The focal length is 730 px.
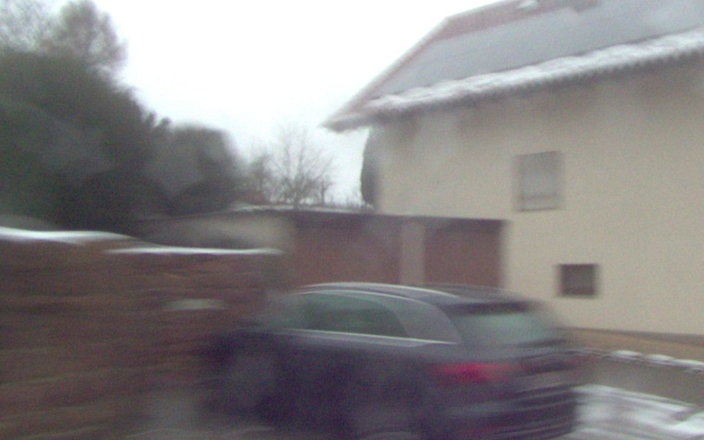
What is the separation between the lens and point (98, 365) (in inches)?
246

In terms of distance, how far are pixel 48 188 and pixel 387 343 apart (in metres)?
5.13

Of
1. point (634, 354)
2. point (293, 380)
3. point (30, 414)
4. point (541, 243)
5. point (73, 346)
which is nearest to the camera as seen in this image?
point (30, 414)

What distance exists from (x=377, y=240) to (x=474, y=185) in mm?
6976

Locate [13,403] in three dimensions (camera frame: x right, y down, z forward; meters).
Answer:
(-2.57, 1.35, 5.69)

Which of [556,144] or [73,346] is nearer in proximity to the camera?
[73,346]

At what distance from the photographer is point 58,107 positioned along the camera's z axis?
9893 mm

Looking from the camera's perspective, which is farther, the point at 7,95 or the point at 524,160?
the point at 524,160

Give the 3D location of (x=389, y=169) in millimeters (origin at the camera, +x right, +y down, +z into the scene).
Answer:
(1088, -1354, 20435)

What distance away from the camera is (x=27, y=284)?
5953mm

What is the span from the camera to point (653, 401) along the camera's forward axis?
8310mm

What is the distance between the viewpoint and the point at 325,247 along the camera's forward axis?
1123cm

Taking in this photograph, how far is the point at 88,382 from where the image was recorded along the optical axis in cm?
616

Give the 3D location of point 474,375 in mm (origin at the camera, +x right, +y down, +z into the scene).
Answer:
(894, 1092, 5177)

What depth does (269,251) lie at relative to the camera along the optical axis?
1046 centimetres

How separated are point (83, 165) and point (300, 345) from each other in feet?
15.5

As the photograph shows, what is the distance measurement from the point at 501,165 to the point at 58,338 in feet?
43.7

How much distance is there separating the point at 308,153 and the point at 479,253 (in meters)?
57.2

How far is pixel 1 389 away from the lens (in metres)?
5.66

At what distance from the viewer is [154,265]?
9.42m

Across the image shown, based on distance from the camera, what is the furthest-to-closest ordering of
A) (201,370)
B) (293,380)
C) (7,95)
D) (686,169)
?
(686,169) → (7,95) → (201,370) → (293,380)

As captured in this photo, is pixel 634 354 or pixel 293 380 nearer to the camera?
pixel 293 380

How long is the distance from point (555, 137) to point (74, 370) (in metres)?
13.0
